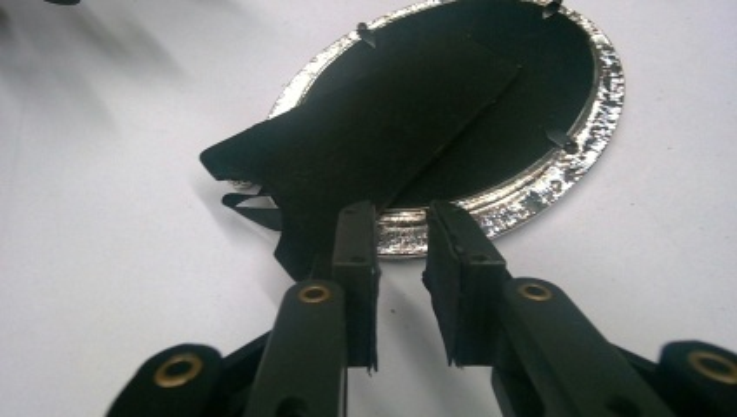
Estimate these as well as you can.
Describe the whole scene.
An oval frame with a shiny silver rim lies face down on a pale surface, showing its black back and a black stand. The two dark jaws of a gripper reach in from the bottom, close to the frame's edge.
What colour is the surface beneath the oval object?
The surface is white.
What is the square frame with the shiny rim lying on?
The frame is oval, not square; it lies on a pale, flat surface.
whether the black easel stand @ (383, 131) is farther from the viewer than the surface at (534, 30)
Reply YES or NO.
NO.
